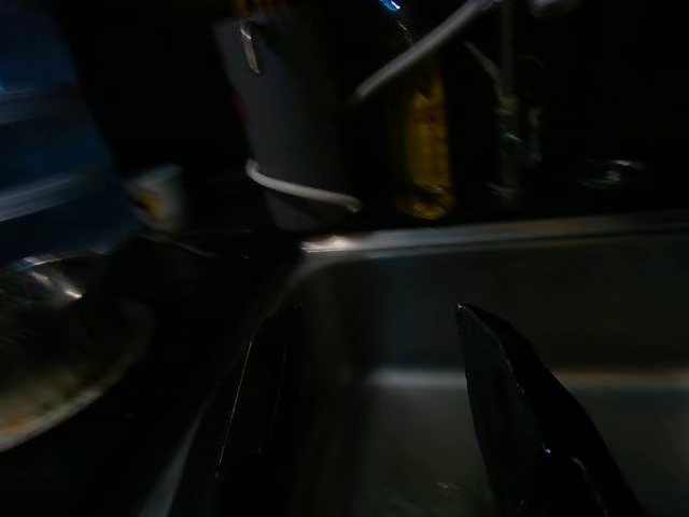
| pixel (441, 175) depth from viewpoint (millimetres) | 473 |
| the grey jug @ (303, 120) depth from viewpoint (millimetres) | 461 |
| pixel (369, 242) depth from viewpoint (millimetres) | 499 |
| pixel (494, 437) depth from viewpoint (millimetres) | 83 |
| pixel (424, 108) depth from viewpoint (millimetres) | 454 |
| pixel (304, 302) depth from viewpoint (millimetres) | 483 |
